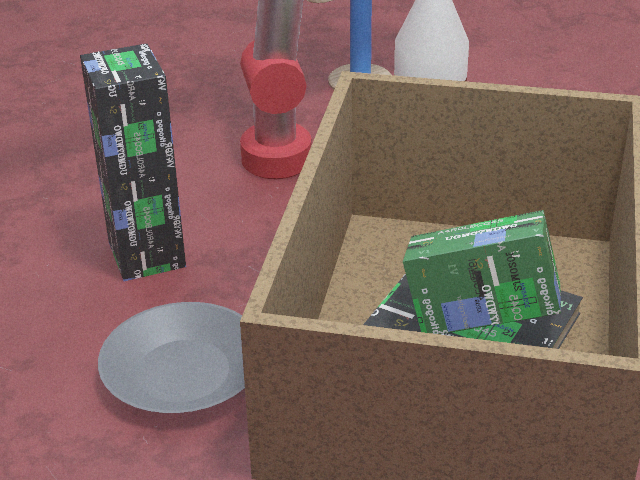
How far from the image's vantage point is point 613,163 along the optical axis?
3.759 feet

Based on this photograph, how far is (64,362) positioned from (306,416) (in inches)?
11.36

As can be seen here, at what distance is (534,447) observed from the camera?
0.860 meters

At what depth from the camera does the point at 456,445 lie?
0.876 meters

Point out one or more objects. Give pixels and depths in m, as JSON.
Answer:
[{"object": "box", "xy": [135, 159], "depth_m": 1.088}]

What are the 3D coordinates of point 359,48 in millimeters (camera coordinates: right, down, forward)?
(50, -243, 1453)

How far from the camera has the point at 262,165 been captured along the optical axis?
4.268 feet

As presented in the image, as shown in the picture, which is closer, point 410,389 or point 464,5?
point 410,389

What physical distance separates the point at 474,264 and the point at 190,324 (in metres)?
0.281

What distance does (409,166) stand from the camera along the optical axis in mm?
1197

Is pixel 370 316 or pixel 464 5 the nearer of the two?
pixel 370 316

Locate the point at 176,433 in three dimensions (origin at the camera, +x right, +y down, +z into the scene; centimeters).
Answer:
(-12.4, 16.7, 99.1)

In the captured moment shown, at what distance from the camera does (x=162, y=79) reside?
1052 millimetres

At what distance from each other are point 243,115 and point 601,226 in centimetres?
47.9

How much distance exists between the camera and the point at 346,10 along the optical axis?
167.6 centimetres

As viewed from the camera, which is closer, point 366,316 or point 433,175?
point 366,316

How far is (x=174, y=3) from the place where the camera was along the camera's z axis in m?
1.706

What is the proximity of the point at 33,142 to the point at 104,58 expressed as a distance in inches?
13.56
